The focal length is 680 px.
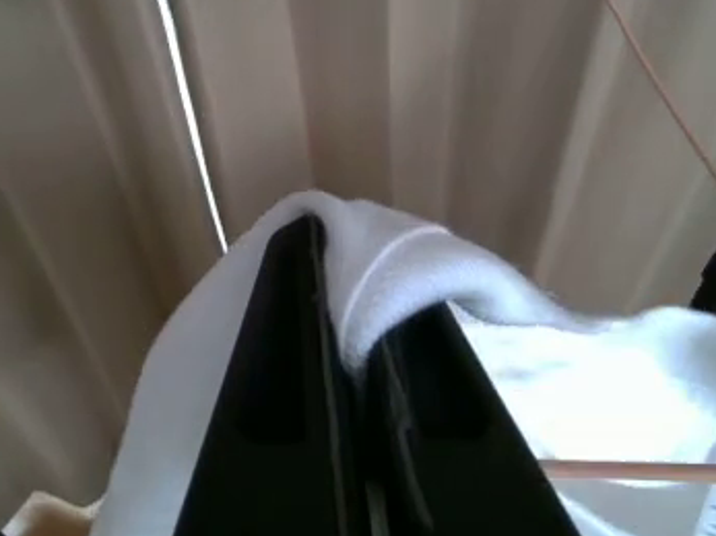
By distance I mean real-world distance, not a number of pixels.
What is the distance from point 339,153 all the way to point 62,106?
0.947 feet

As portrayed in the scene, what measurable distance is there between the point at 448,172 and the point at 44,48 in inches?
17.71

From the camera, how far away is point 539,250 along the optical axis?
36.96 inches

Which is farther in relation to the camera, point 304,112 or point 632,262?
point 632,262

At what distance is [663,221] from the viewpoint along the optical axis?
3.100 feet

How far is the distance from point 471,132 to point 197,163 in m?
0.301

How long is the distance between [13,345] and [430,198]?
0.563m

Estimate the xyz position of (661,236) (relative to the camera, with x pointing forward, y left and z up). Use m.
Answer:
(0.971, -0.415, 0.044)

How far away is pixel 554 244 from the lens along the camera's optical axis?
0.936 m

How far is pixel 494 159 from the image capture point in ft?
2.600

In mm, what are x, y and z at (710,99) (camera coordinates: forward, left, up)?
(783, -388, 186)

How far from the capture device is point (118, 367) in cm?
92.8

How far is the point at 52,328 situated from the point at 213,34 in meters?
0.455

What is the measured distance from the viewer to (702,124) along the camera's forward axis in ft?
2.656

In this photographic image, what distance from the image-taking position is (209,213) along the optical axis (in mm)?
751

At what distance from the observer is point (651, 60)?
726 mm

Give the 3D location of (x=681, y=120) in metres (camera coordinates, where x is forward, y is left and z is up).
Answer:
(0.801, -0.365, 0.168)

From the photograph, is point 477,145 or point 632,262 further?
point 632,262

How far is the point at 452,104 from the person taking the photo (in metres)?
0.718

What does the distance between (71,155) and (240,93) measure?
0.185 m

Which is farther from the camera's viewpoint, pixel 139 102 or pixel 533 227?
pixel 533 227
